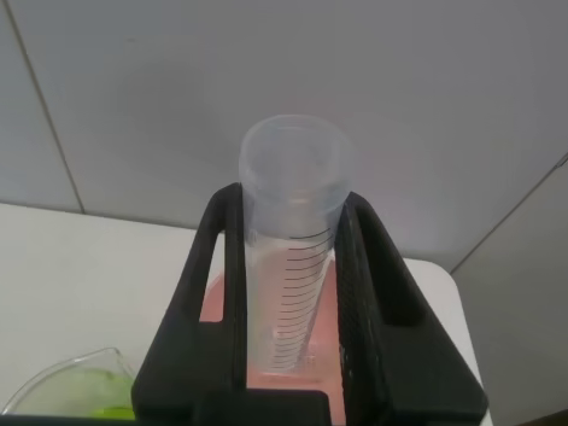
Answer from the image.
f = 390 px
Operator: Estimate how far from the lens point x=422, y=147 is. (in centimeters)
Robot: Maybe 31.2 cm.
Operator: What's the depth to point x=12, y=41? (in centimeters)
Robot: The depth is 24.7 cm.
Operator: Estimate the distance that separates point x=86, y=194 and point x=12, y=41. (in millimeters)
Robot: About 152 mm apart.
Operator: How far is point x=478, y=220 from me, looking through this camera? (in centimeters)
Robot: 37.6 cm.
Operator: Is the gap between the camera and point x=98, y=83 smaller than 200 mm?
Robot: no
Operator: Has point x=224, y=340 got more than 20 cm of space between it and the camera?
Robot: no
